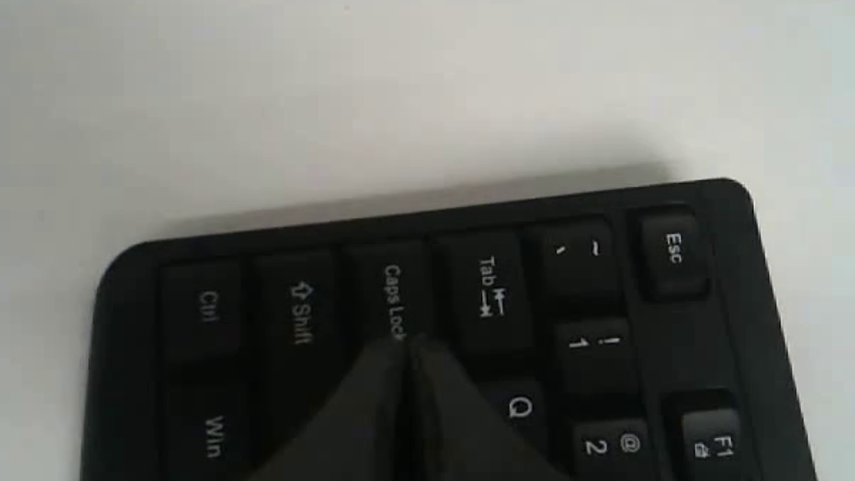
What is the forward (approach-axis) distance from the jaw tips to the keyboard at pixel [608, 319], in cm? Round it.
2

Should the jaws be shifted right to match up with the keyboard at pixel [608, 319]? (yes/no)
yes

